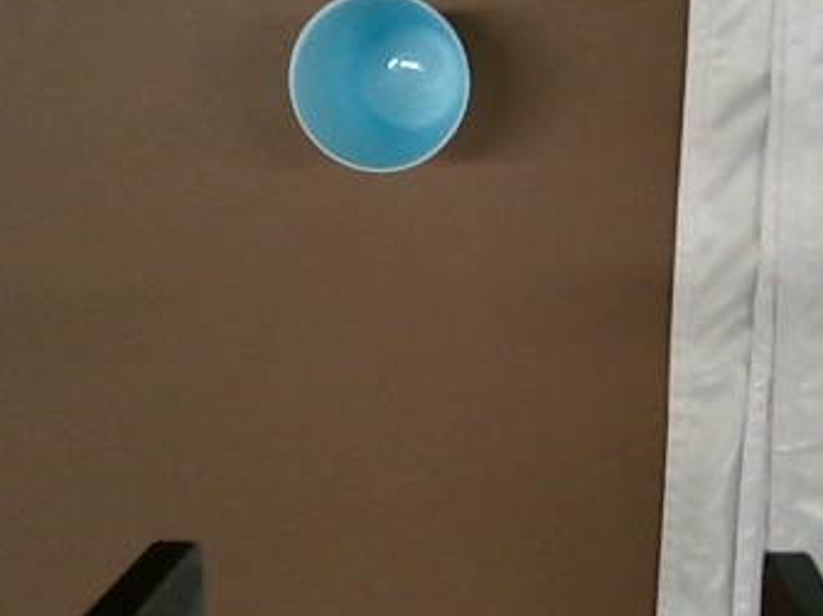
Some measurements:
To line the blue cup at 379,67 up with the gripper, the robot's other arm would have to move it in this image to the right.
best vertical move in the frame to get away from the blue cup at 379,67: down
